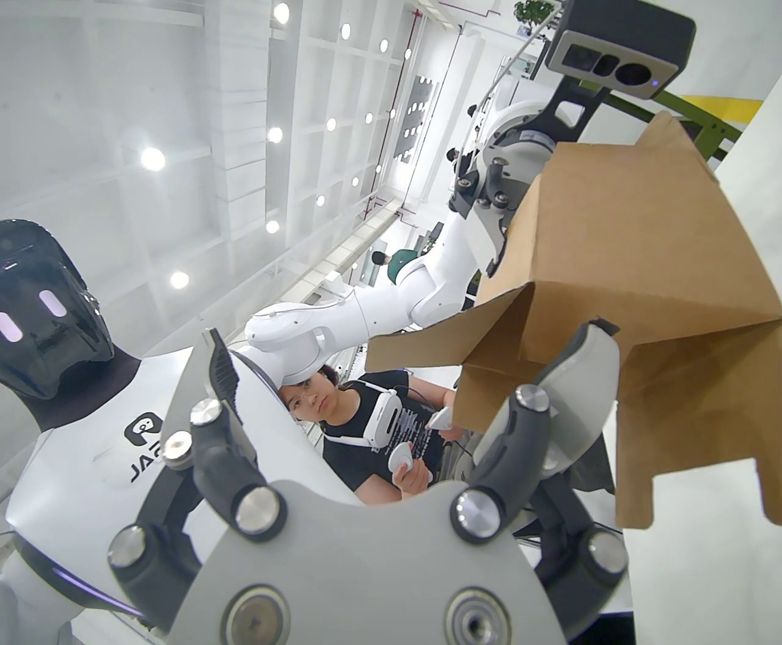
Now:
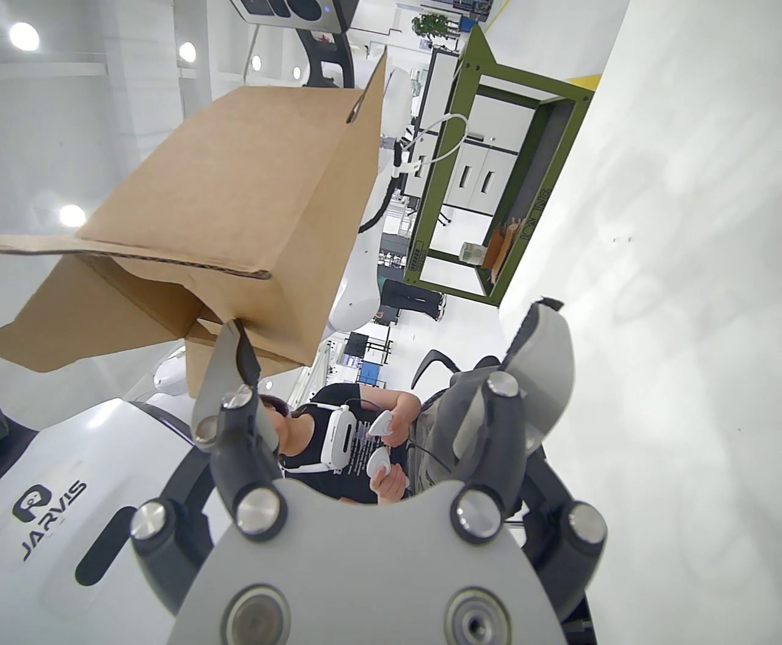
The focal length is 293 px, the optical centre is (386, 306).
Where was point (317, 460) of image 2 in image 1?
[360, 435]
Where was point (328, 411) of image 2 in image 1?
[377, 392]
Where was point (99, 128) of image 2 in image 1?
[191, 79]
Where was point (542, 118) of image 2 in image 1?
hidden
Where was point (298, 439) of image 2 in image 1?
[343, 411]
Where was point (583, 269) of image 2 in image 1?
hidden
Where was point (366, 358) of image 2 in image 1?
hidden
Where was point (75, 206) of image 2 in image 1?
[159, 150]
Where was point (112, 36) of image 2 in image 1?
out of view
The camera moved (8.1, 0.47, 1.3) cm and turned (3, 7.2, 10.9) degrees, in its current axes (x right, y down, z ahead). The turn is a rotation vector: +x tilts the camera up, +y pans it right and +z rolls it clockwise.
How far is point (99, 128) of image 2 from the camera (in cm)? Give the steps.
In image 1: (191, 79)
Lens distortion: too large to triangulate
Depth by eye ≈ 287.1 cm
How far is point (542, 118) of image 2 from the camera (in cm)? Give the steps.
In image 1: hidden, so can't triangulate
Depth by eye ≈ 83.2 cm
